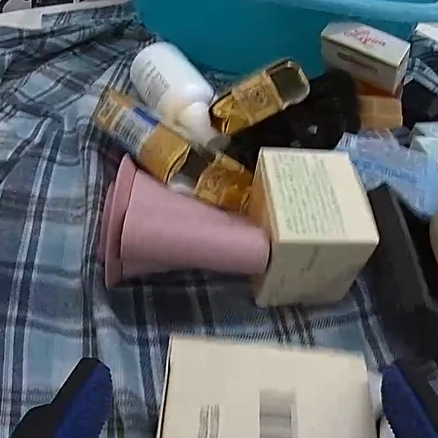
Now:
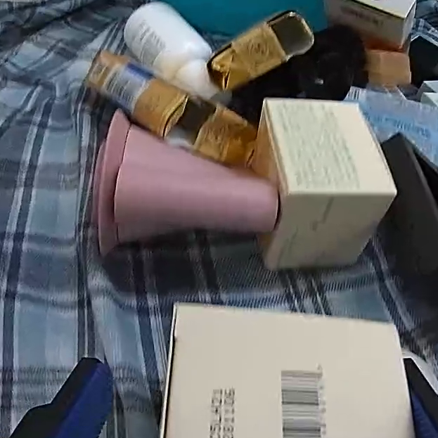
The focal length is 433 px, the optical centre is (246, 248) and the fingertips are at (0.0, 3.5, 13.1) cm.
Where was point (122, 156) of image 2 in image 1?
[129, 200]
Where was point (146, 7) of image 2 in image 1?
[152, 46]
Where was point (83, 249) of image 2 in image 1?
[89, 282]
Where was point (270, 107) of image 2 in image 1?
[265, 158]
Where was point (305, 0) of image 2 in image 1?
[304, 45]
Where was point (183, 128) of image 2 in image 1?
[185, 174]
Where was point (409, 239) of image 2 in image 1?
[390, 282]
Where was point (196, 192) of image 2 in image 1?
[195, 237]
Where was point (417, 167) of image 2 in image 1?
[400, 216]
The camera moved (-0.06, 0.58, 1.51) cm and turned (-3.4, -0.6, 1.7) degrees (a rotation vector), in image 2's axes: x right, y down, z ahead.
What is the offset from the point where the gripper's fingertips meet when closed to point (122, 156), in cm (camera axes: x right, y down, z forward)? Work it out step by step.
Match in image 1: (129, 200)
Lens distortion: too large to triangulate
Depth: about 14.5 cm
Right of the camera: about -4.4 cm
Down from the camera: about -3.2 cm
Offset = (right, down, depth) - fingertips = (-4.4, -3.2, 14.5) - (0.0, 3.5, 13.1) = (-4.4, -6.7, 1.4) cm
Would the fingertips close on that exact spot? no
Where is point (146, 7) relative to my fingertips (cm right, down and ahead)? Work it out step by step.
Match in image 1: (152, 46)
Lens distortion: too large to triangulate
Depth: about 24.1 cm
Right of the camera: about -6.4 cm
Down from the camera: about -15.4 cm
Offset = (right, down, depth) - fingertips = (-6.4, -15.4, 24.1) - (0.0, 3.5, 13.1) = (-6.4, -18.9, 11.0) cm
Would the fingertips close on that exact spot? no
